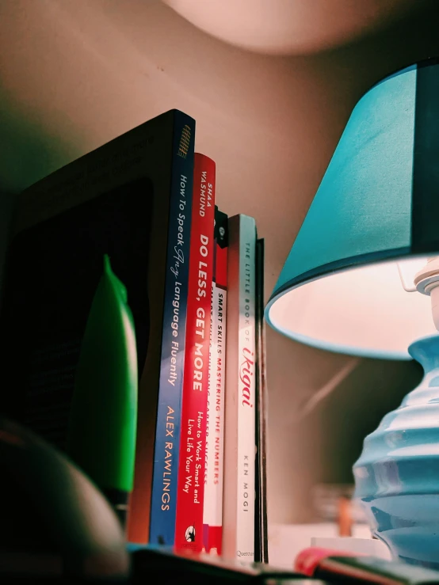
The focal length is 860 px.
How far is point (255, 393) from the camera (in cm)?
48.7
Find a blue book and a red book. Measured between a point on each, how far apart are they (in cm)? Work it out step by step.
Blue book: pixel (172, 339), depth ~ 42.2 cm
Red book: pixel (197, 362), depth ~ 43.9 cm
Difference across the image ~ 1.7 cm
Depth difference = 43.9 - 42.2 = 1.7 cm
Total distance = sqrt(difference across the image**2 + depth difference**2) = sqrt(1.7**2 + 1.7**2) = 2.4 cm
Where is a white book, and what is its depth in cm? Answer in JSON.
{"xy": [239, 395], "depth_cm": 47.6}
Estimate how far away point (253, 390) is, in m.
0.486
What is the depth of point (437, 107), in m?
0.463
